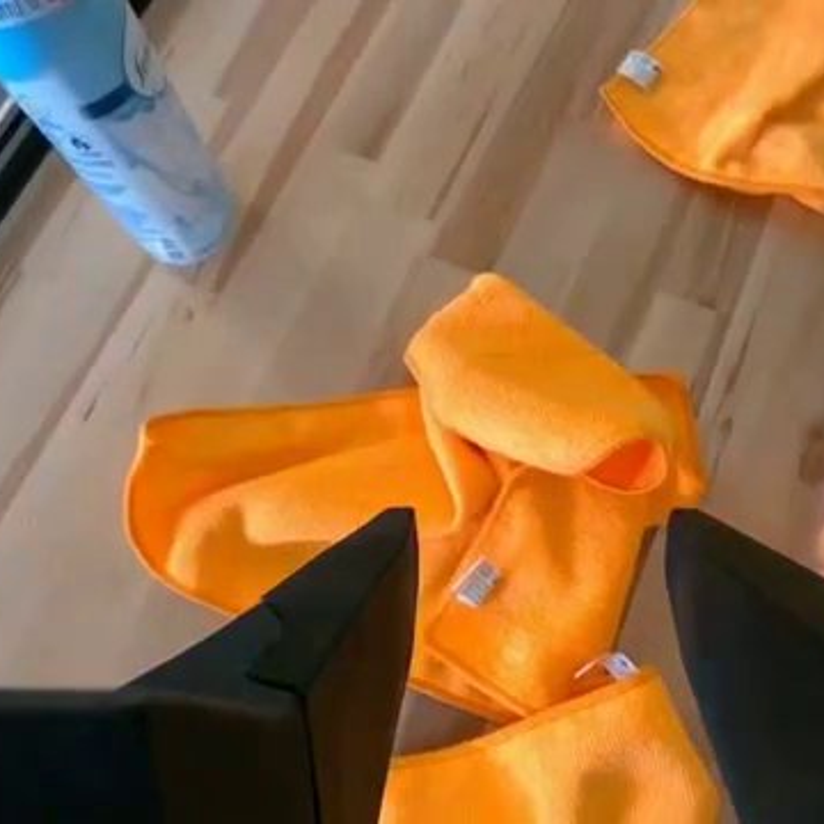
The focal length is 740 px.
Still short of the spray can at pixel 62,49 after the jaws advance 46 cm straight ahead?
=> Nope.
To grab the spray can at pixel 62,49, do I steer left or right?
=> left
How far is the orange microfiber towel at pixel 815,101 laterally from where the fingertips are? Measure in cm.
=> 18.4 right
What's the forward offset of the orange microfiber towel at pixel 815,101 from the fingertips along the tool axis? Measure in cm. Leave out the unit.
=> 37.5
